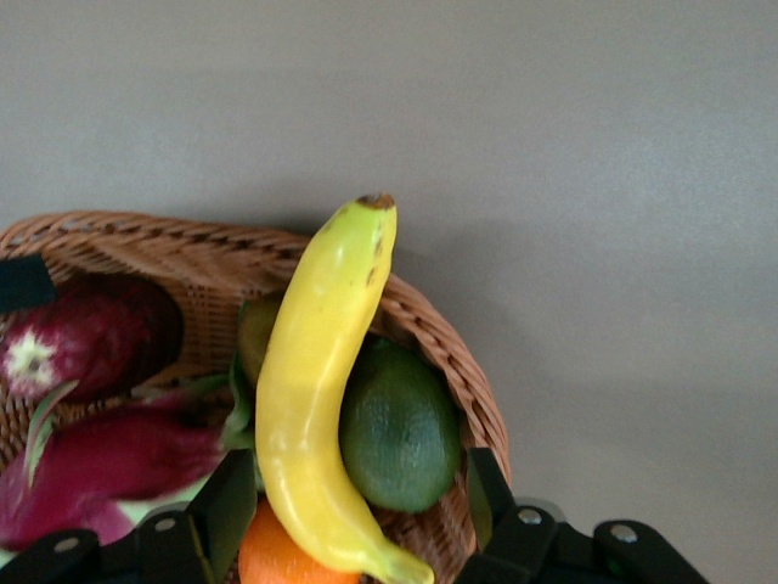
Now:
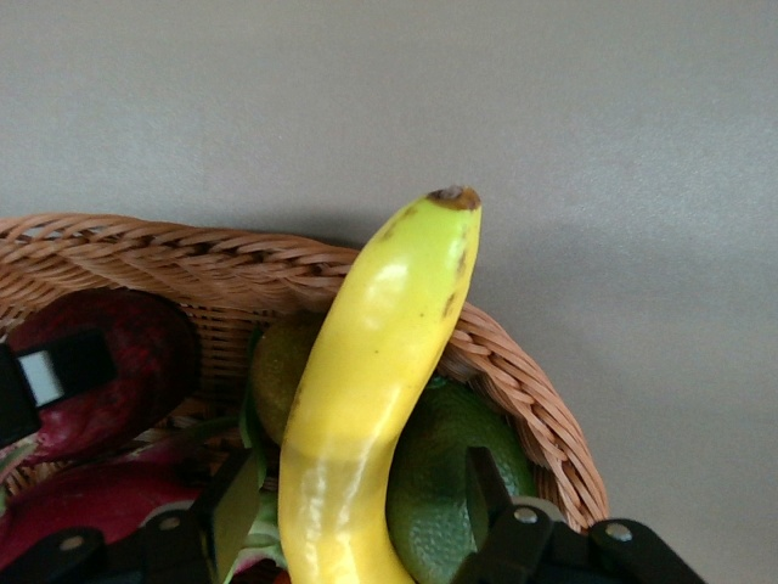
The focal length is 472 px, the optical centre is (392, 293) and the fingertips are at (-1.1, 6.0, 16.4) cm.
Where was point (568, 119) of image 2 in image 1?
[492, 136]
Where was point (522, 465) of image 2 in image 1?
[445, 407]
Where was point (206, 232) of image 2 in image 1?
[203, 226]
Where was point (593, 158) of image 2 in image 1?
[513, 168]
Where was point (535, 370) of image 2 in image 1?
[450, 331]
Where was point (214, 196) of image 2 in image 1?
[211, 196]
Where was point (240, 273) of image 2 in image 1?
[228, 257]
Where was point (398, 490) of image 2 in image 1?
[351, 424]
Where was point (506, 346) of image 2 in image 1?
[428, 313]
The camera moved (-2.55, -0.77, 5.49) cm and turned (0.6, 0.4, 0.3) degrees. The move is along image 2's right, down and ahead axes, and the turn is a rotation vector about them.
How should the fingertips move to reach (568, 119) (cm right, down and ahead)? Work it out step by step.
Same point in image 1: (492, 136)
Lens distortion: small
Corrected for the turn = (492, 136) rotated by (-0.6, -0.4, -0.3) degrees = (487, 141)
Disparity in x = 487 - 568 = -81 px
Pixels from centre = 487 - 392 = 95 px
Depth = (focal length * move right - pixels from centre * move ahead) / disparity = (472 * (-2.55) - 95 * 5.49) / (-81) = (-1203.6 - 521.55) / (-81) = -1725.15 / (-81) = 21.3 cm
Right of the camera = (x - centre x) * depth / focal length = (568 - 392) * 21.3 / 472 = 7.9 cm
Down from the camera = (y - centre y) * depth / focal length = (119 - 293) * 21.3 / 472 = -7.9 cm
From the fingertips = (right, down, depth) - fingertips = (7.9, -7.9, 21.3) - (-1.1, 6.0, 16.4) = (9.0, -13.9, 4.9) cm
Between the fingers? no
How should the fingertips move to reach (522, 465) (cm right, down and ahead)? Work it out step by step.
Same point in image 1: (445, 407)
Lens distortion: small
Corrected for the turn = (445, 407) rotated by (-0.6, -0.4, -0.3) degrees = (442, 412)
Disparity in x = 442 - 522 = -80 px
Pixels from centre = 442 - 392 = 50 px
Depth = (focal length * move right - pixels from centre * move ahead) / disparity = (472 * (-2.55) - 50 * 5.49) / (-80) = (-1203.6 - 274.5) / (-80) = -1478.1 / (-80) = 18.5 cm
Right of the camera = (x - centre x) * depth / focal length = (522 - 392) * 18.5 / 472 = 5.1 cm
Down from the camera = (y - centre y) * depth / focal length = (465 - 293) * 18.5 / 472 = 6.7 cm
From the fingertips = (right, down, depth) - fingertips = (5.1, 6.7, 18.5) - (-1.1, 6.0, 16.4) = (6.2, 0.7, 2.1) cm
Between the fingers? no
